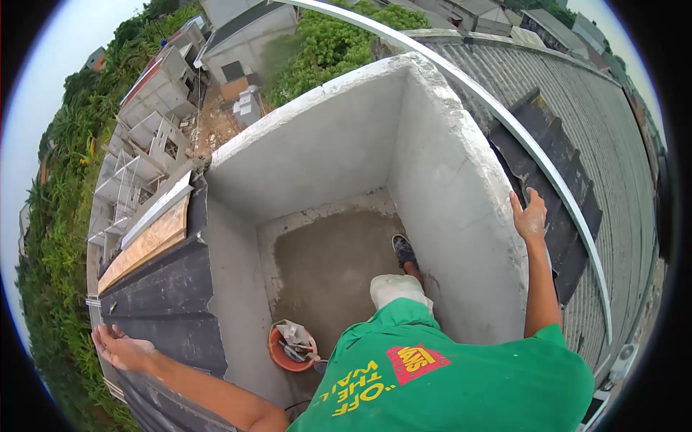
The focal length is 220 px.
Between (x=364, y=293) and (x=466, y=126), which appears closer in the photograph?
(x=466, y=126)

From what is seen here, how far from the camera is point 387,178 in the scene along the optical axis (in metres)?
1.336

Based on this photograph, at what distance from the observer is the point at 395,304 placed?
1.659 feet

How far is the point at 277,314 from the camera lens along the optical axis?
1258 mm

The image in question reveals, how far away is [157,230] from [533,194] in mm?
1341

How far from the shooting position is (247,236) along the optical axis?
4.150 ft

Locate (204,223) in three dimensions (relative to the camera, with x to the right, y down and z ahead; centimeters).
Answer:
(-48.1, 5.0, 70.6)

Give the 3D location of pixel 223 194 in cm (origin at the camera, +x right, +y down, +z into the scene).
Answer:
(-53.8, -7.2, 96.2)

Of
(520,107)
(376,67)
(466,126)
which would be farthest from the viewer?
(520,107)

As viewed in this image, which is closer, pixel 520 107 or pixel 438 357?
pixel 438 357

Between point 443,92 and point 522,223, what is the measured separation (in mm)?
446

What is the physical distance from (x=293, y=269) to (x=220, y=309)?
61.4 centimetres

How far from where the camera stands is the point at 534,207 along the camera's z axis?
32.1 centimetres

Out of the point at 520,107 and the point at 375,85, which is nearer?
the point at 375,85

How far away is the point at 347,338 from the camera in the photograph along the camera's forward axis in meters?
0.498

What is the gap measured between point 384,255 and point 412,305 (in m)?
0.827

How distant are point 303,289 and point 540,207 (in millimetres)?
1271

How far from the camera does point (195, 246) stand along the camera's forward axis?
67.4cm

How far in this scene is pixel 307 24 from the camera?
4.348 meters

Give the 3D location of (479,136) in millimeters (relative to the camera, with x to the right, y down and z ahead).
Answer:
(395, -200, 490)

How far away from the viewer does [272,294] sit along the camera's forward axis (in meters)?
1.318

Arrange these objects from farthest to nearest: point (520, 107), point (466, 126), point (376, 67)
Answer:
point (520, 107) → point (376, 67) → point (466, 126)

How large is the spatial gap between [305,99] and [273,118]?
0.133m
